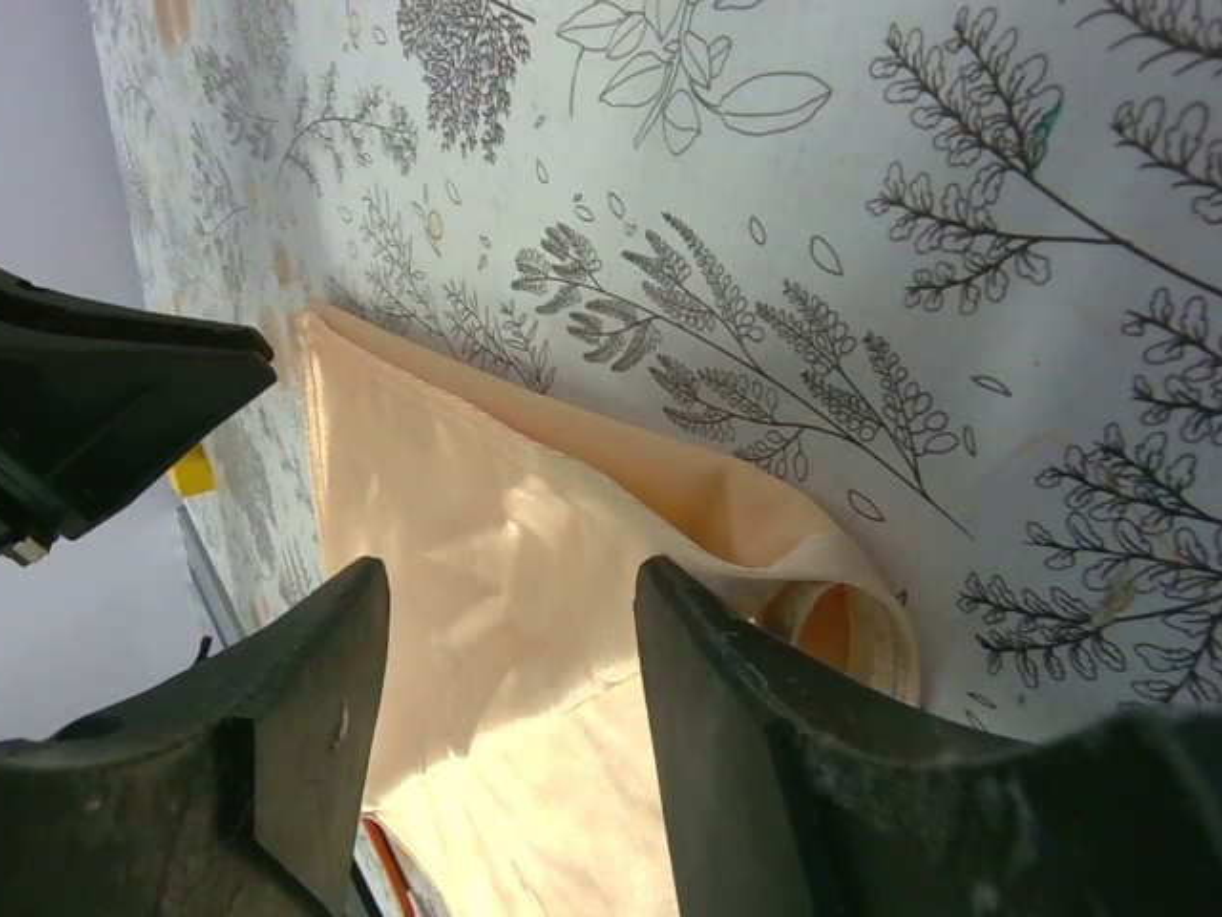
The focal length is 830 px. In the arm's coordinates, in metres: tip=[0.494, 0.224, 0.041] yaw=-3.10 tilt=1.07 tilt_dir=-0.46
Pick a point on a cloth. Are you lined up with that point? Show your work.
Cloth: at (505, 491)
Where the gripper would land if it went straight down: (630, 528)
Gap right in the image ≈ -0.051 m
Gap up in the image ≈ -0.014 m, after correcting for the viewing angle (in raw pixels, the point is above the landing spot)
Image right, in the arm's axes = (cos(yaw), sin(yaw)) = (cos(-3.10), sin(-3.10)) = (-0.999, -0.042)
Image up, in the arm's axes = (-sin(yaw), cos(yaw)) = (0.042, -0.999)
Move = gap right · image right + gap up · image up = -0.051 · (-0.999, -0.042) + (-0.014) · (0.042, -0.999) = (0.050, 0.016) m
New position = tip + move = (0.494, 0.224) + (0.050, 0.016) = (0.544, 0.240) m
Distance to move = √(0.050² + 0.016²) = 0.052 m
Lined up (within 0.02 m)? 0.052 ≥ 0.02, so no
